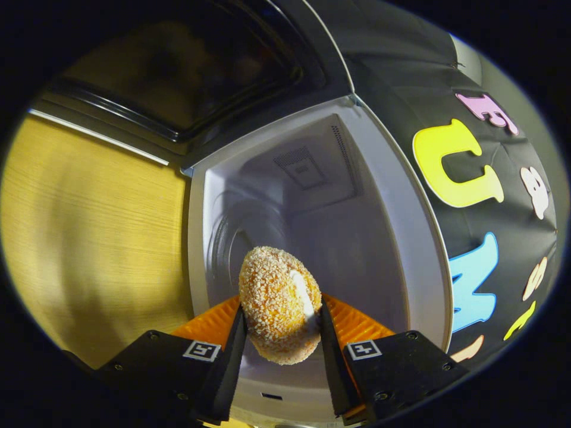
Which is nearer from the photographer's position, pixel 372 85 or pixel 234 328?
pixel 234 328

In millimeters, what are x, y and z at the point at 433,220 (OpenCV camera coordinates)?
(89, 4, 88)

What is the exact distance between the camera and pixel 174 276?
16.1 centimetres

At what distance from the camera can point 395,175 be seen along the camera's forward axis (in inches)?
4.23

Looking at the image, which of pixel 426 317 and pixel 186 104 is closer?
pixel 426 317

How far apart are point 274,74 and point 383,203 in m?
0.141

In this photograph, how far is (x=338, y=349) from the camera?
2.62 inches

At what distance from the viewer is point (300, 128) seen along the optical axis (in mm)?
163

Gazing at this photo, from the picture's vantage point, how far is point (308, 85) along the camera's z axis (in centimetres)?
12.9

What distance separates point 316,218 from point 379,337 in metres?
0.287

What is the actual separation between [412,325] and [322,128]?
195 millimetres

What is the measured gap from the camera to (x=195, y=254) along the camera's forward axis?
16.3 cm

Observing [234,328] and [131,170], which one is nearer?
[234,328]

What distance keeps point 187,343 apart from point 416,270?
0.127 metres

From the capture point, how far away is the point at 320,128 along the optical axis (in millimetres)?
165

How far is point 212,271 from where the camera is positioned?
16.0 cm

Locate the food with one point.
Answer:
(280, 303)

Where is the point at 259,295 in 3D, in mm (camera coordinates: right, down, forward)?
(-16, 57, 107)
